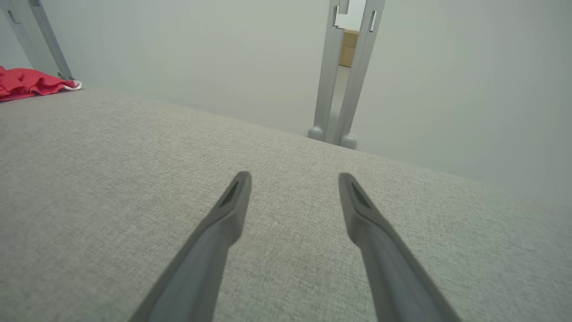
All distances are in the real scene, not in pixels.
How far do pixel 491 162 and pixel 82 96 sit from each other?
0.793 m

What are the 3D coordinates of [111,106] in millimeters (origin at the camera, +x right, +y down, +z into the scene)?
(-256, -79, 315)

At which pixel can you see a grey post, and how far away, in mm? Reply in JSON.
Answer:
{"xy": [328, 80], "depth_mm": 506}

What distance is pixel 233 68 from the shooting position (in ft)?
1.870

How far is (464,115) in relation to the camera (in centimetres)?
43.9

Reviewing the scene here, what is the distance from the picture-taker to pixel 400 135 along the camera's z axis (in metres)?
0.508

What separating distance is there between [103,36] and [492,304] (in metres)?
0.992

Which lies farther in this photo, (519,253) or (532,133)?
(532,133)

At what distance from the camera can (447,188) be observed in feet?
0.727

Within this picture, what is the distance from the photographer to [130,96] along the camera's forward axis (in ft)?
1.171

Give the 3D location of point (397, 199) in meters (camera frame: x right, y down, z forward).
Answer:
(0.099, 0.035, 0.196)

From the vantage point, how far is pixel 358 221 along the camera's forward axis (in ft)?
0.268

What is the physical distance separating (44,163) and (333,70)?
0.489 meters

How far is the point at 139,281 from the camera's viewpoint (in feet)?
0.396

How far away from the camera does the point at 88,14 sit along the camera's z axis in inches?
24.80

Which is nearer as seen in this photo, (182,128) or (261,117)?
(182,128)

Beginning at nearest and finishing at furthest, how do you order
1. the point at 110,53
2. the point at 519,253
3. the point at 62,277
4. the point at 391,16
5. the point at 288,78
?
the point at 62,277
the point at 519,253
the point at 391,16
the point at 288,78
the point at 110,53

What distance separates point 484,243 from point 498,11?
40.6 centimetres
